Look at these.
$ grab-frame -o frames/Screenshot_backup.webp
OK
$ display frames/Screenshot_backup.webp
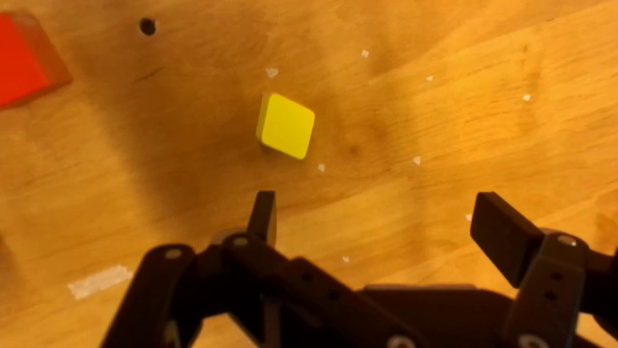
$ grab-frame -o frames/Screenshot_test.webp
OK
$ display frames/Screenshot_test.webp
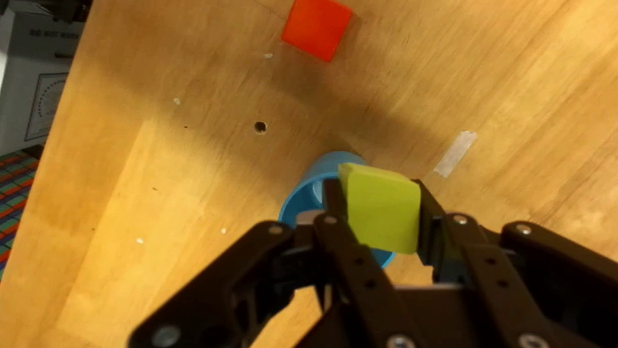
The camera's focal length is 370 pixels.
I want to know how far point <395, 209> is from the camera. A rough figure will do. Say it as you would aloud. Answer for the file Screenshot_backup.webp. twenty-seven centimetres
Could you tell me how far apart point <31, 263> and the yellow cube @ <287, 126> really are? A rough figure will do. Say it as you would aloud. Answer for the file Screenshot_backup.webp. eighteen centimetres
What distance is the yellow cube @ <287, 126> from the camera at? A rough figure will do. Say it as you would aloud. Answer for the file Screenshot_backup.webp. twenty-one centimetres
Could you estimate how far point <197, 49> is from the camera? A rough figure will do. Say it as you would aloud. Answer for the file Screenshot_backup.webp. twenty-two centimetres
